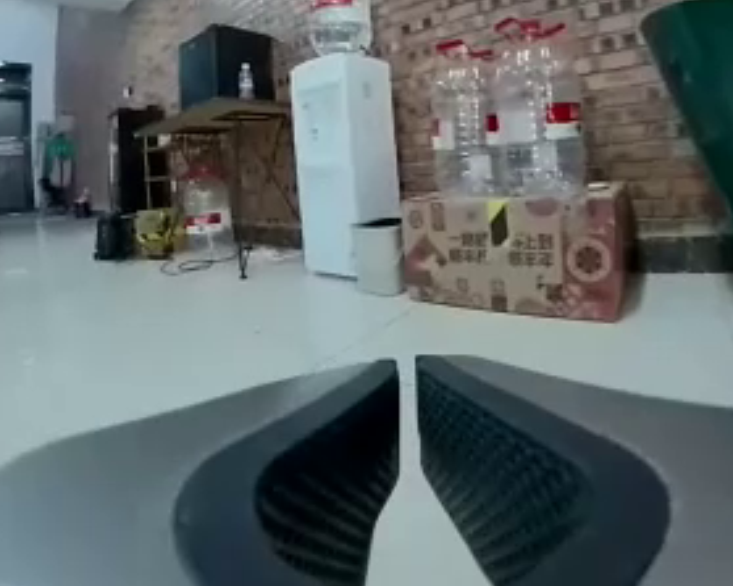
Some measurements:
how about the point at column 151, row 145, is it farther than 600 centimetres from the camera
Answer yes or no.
No.

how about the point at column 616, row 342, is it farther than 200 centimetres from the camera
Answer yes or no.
No.

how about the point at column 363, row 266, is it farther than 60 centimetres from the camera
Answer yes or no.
Yes.

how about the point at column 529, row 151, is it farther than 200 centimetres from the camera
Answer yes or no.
No.

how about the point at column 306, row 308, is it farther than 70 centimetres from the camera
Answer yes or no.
Yes.

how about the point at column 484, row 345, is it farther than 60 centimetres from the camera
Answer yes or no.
Yes.

